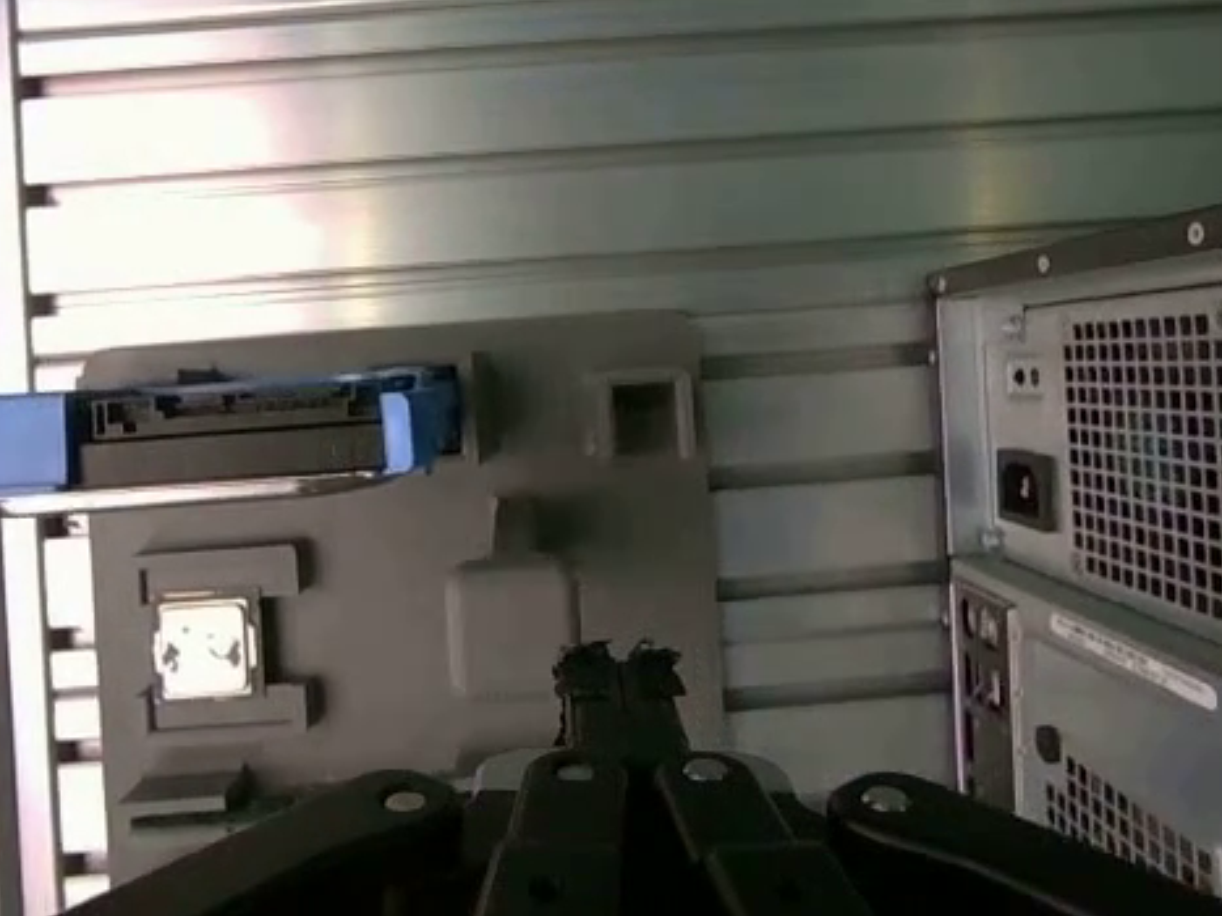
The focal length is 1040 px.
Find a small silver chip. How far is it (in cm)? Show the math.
Pixel: (202, 634)
Edge pixels: (153, 649), (255, 649)
Size in pixels = 255 - 153 = 102 px
Actual size ≈ 3.4 cm
Distance from the camera = focal length * actual size / size in pixels = 1040 * 3.4 / 102 = 34.7 cm
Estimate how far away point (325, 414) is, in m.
0.217
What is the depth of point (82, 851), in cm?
36.2
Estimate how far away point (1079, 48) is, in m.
0.382
